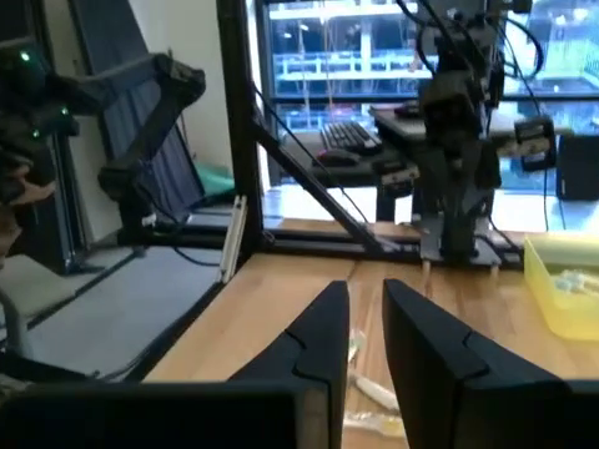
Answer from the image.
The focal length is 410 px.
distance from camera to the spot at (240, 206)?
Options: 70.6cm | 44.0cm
70.6cm
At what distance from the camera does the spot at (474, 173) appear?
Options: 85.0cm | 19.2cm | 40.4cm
40.4cm
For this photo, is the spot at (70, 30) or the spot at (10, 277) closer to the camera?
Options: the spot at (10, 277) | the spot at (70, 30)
the spot at (10, 277)
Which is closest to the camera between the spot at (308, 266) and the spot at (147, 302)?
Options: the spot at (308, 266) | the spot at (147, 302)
the spot at (308, 266)
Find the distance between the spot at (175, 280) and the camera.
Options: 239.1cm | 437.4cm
239.1cm
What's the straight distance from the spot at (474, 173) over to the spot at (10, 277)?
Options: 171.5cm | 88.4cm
88.4cm
